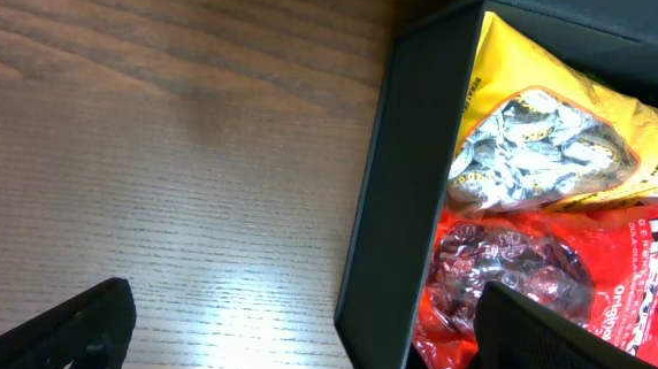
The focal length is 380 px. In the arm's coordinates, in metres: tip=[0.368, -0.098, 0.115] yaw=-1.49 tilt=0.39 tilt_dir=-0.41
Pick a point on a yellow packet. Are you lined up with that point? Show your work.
Yellow packet: at (564, 139)
Where the gripper would land: (259, 201)
Error right in the image ~ 0.134 m
Error up in the image ~ 0.039 m
Image right, in the arm's axes = (cos(yaw), sin(yaw)) = (cos(-1.49), sin(-1.49)) = (0.081, -0.997)
Image up, in the arm's axes = (-sin(yaw), cos(yaw)) = (0.997, 0.081)
Move = error right * image right + error up * image up = 0.134 * (0.081, -0.997) + 0.039 * (0.997, 0.081) = (0.050, -0.130) m
Goal = tip + move = (0.368, -0.098) + (0.050, -0.130) = (0.418, -0.228) m
Distance to move = sqrt(0.050**2 + (-0.130)**2) = 0.139 m
Lined up (within 0.02 m)? 0.139 >= 0.02, so no
